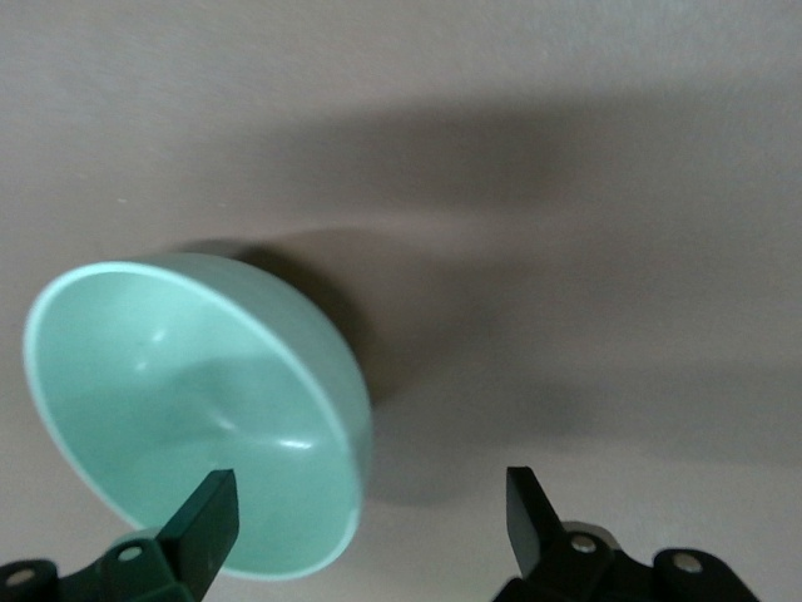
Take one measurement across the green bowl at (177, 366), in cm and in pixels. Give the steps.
Actual size ≈ 12.8 cm
Opposite edges: (29, 317), (364, 478)
Size in pixels = sqrt((364 - 29)^2 + (478 - 317)^2) = 372 px
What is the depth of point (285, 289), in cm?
16.6
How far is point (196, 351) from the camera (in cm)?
21.8
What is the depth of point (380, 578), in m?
0.262
